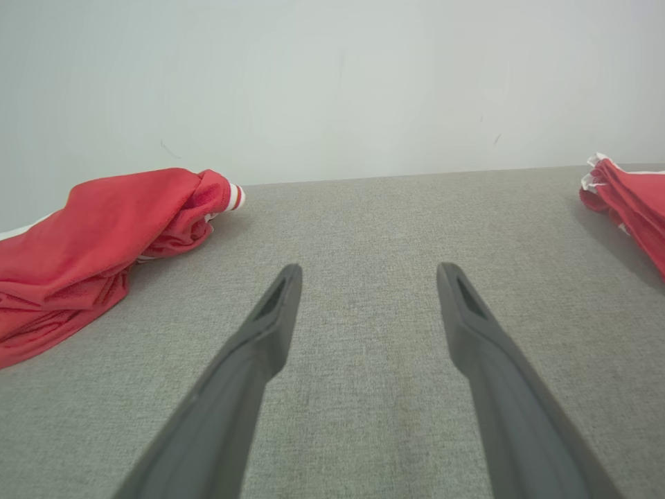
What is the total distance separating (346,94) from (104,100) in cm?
40.3

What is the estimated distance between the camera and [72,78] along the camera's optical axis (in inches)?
22.77

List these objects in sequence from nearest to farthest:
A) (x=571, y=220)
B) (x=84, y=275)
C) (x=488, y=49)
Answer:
(x=84, y=275) → (x=571, y=220) → (x=488, y=49)

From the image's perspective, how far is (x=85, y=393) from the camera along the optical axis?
0.699 ft

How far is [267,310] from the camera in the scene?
0.089 m

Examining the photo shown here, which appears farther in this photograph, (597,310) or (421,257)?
(421,257)

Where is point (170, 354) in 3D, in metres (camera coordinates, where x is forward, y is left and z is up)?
(0.227, 0.106, -0.069)

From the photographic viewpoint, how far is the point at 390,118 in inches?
22.74

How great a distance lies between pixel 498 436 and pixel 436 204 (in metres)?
0.313

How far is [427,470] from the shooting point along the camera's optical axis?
15.3 centimetres

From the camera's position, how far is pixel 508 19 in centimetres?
49.5

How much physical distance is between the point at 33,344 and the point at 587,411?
35.7 centimetres

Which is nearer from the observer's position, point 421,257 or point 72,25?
point 421,257

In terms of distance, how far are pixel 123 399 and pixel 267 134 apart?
0.493 metres

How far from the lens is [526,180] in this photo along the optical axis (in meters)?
0.395

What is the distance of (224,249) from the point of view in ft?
1.060

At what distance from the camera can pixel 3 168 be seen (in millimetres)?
657

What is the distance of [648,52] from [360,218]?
1.964ft

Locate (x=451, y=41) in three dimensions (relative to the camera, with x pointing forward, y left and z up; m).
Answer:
(0.516, -0.188, 0.328)

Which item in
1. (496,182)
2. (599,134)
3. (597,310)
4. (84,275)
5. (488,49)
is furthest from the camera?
(599,134)

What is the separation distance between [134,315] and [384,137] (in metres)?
0.478

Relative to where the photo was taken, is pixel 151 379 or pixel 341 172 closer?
pixel 151 379

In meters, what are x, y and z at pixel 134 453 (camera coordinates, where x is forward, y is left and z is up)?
(0.180, 0.105, -0.109)
